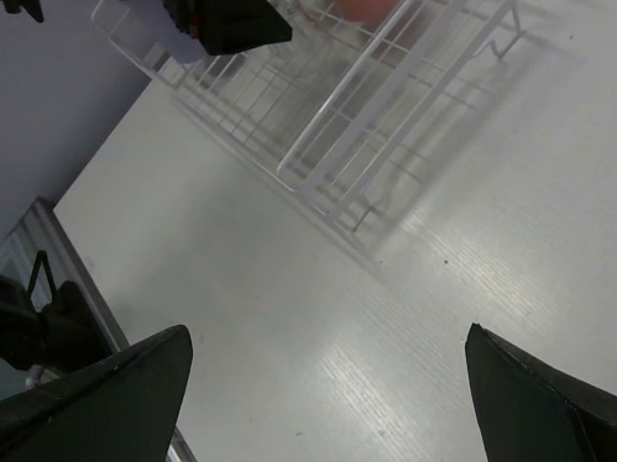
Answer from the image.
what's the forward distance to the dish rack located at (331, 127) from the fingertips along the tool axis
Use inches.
Approximately 15.6 inches.
